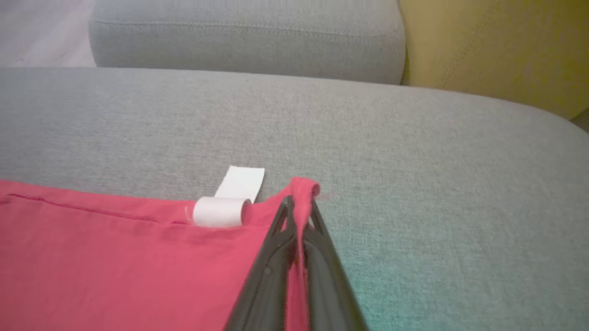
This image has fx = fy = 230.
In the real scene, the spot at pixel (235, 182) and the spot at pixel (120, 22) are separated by 39.7 centimetres, point to point.
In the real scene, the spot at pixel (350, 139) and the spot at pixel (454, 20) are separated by 29.6 centimetres, point to point.
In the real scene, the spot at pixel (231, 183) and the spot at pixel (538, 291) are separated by 20.2 centimetres, point to point.
